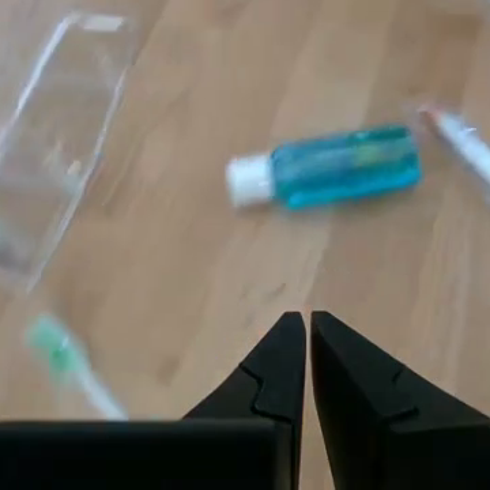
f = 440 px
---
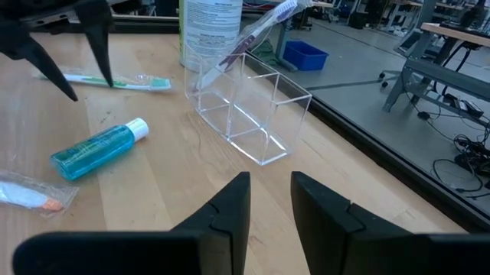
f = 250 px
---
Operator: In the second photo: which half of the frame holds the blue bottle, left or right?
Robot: left
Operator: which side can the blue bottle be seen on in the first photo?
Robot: right
